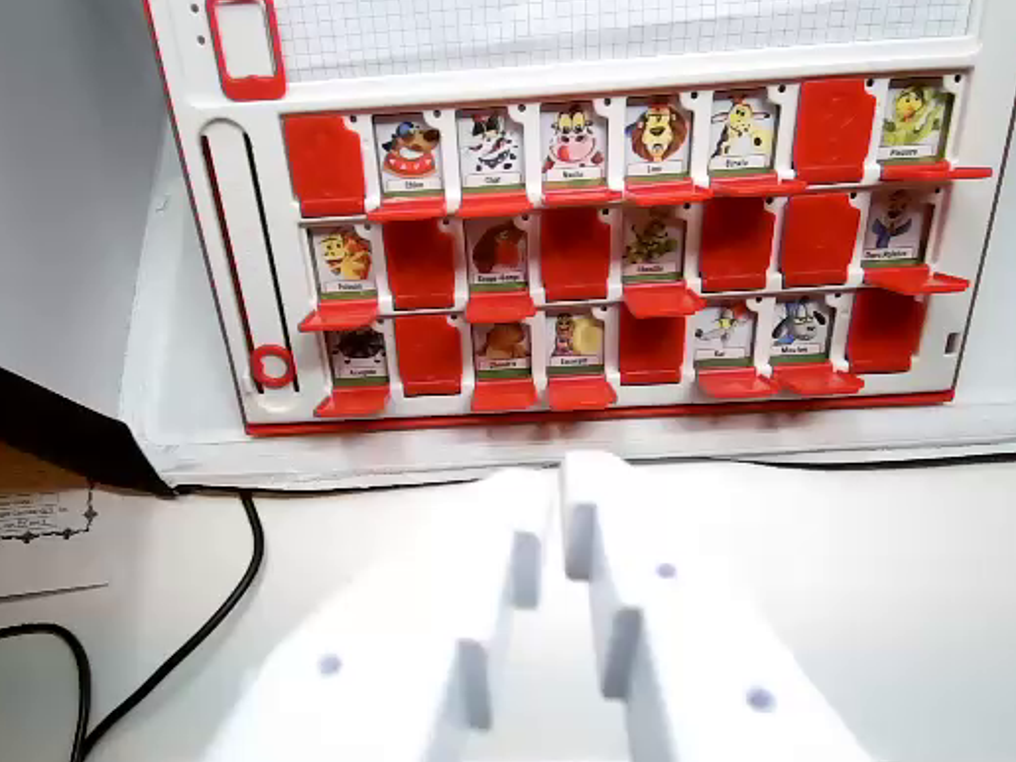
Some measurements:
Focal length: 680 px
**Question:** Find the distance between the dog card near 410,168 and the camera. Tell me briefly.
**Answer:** It's about 10.6 inches away.

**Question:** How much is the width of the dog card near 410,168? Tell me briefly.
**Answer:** 0.9 inches or so.

